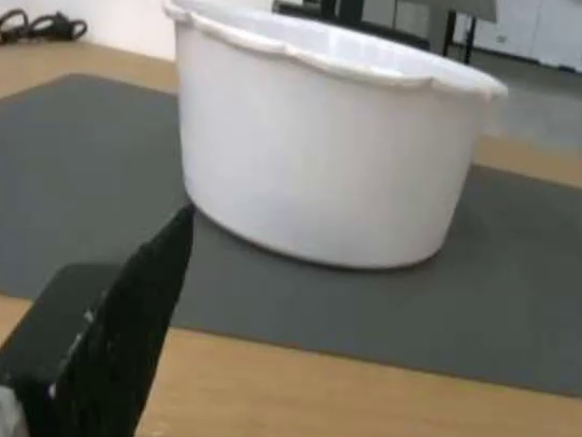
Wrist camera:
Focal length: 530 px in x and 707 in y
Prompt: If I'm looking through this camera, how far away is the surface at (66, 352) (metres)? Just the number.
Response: 0.085

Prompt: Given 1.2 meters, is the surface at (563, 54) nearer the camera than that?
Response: no

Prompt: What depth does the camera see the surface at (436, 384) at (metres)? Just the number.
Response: 0.240

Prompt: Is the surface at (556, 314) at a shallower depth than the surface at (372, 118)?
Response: no

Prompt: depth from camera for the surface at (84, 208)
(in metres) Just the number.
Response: 0.327

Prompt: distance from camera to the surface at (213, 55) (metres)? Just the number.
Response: 0.287

